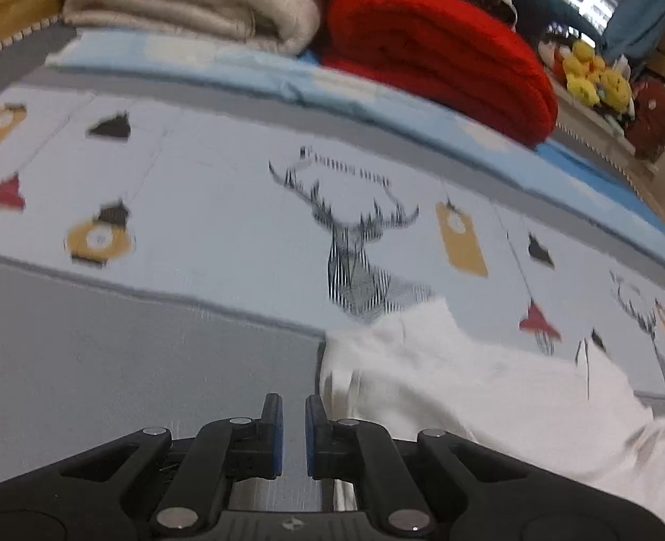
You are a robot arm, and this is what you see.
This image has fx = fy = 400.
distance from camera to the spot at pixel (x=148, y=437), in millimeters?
84 mm.
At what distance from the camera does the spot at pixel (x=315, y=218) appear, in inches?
15.8 in.
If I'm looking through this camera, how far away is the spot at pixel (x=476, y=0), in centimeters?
66.6 cm.
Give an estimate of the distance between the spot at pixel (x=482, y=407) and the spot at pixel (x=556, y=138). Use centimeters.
109.6 cm.
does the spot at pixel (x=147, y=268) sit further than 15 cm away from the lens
Yep.
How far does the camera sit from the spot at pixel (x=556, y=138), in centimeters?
106.3 cm.
